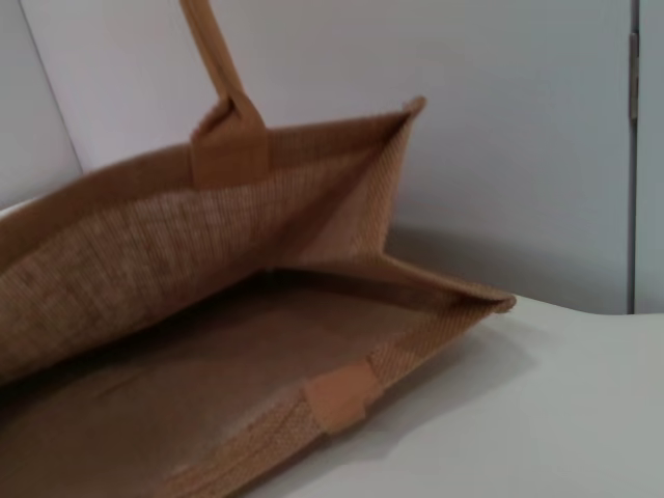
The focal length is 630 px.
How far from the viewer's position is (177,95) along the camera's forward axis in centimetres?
66.4

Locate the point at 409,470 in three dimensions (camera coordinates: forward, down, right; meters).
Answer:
(0.255, 0.089, 0.028)

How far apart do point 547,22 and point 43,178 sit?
79.5cm

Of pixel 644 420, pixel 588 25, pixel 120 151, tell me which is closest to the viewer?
pixel 644 420

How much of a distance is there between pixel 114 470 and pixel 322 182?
156mm

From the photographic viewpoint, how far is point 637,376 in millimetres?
284

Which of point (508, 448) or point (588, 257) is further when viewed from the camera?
point (588, 257)

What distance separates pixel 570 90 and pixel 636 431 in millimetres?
196

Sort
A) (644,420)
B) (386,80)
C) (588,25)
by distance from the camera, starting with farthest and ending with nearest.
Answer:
(386,80) → (588,25) → (644,420)

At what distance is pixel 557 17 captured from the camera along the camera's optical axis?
0.349m

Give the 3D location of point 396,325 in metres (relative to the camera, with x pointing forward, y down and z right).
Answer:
(0.286, 0.034, 0.026)

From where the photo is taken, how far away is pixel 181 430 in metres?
0.290

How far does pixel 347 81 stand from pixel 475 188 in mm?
140

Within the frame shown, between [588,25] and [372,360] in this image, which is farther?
[588,25]

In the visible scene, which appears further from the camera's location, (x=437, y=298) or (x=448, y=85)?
(x=448, y=85)

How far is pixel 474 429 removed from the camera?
0.892ft

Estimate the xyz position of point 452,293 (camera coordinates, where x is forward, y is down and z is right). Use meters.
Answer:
(0.273, 0.018, 0.049)

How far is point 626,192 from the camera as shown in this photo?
1.169ft

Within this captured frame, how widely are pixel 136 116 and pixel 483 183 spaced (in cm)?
48.9

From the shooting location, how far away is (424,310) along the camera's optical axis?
0.281m

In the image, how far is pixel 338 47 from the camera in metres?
0.479

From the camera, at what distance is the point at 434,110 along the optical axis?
0.432 metres

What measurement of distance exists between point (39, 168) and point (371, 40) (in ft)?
2.152
